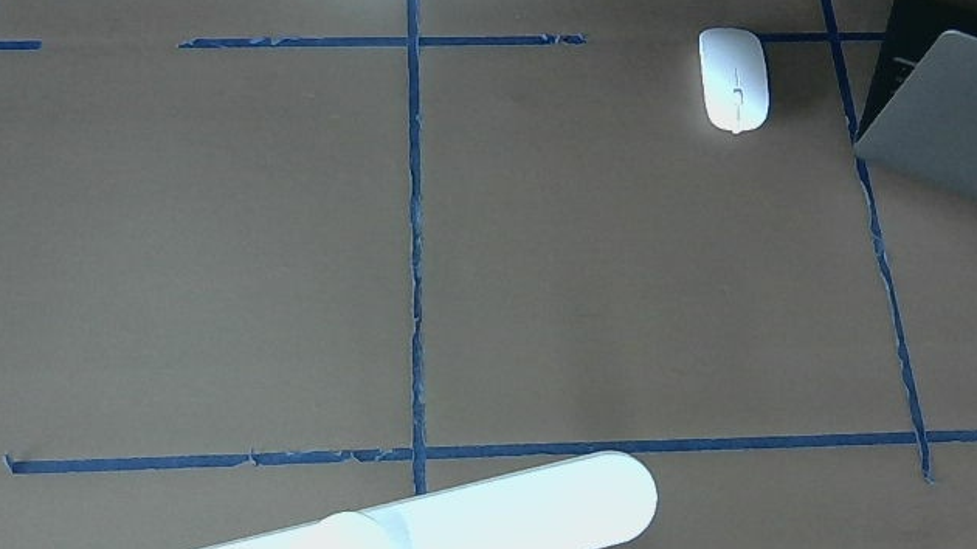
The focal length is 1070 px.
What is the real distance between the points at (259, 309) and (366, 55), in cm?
27.1
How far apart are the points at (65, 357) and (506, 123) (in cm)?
42.4
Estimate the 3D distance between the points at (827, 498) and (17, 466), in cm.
62.6
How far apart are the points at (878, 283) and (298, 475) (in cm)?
51.3
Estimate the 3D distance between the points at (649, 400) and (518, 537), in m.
0.409
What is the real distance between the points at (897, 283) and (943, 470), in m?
0.167
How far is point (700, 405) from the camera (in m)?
0.859
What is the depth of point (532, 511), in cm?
47.6
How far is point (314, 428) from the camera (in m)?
0.840
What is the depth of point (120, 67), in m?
0.971
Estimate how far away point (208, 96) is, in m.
0.963
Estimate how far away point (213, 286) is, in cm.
88.6
